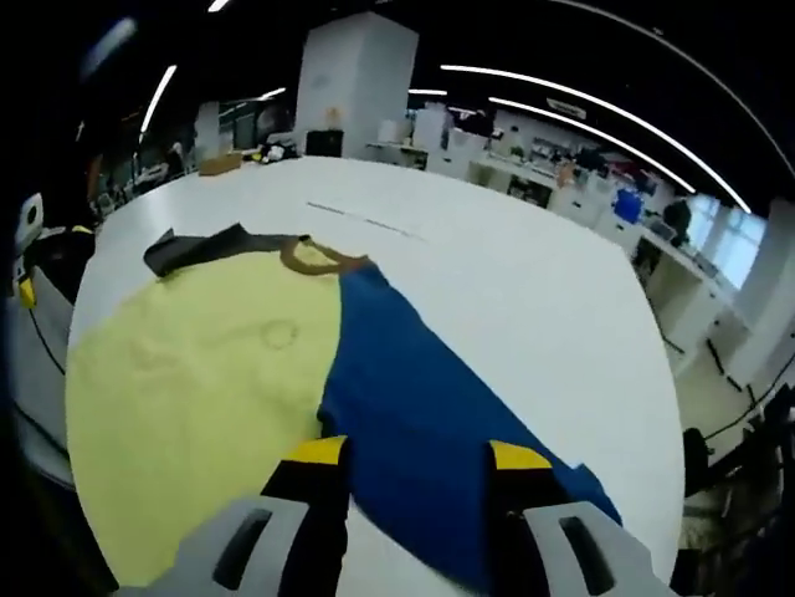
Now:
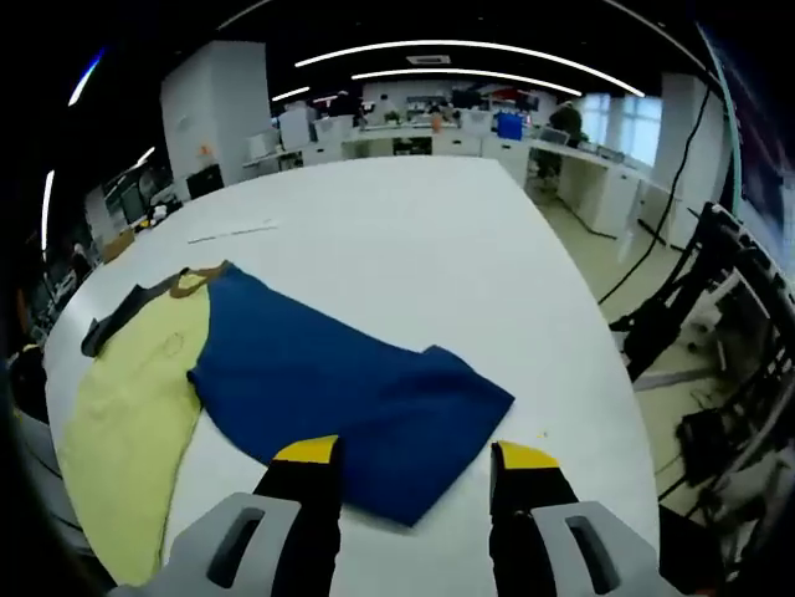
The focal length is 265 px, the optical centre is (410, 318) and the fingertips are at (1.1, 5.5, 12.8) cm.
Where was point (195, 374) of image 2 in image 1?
[330, 414]
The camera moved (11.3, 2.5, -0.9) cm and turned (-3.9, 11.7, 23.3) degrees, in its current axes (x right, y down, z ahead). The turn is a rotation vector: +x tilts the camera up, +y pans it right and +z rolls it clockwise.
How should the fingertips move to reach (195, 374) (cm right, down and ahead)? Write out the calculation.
Same point in image 1: (330, 414)
Lens distortion: too large to triangulate
Depth by eye: about 16.2 cm
Right of the camera: about -17.8 cm
Down from the camera: about 4.7 cm
Offset = (right, down, depth) - fingertips = (-17.8, 4.7, 16.2) - (1.1, 5.5, 12.8) = (-18.9, -0.8, 3.4) cm
Between the fingers? no
